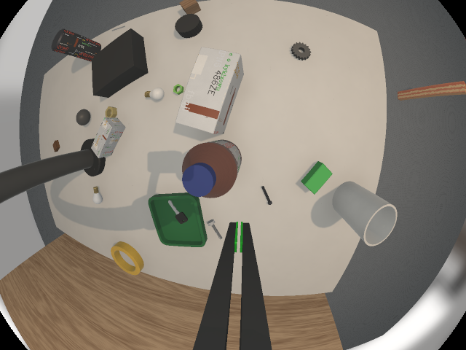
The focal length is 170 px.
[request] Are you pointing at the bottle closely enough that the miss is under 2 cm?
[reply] No
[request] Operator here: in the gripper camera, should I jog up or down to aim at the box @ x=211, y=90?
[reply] up
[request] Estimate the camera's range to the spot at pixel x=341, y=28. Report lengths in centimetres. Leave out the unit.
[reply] 18.9
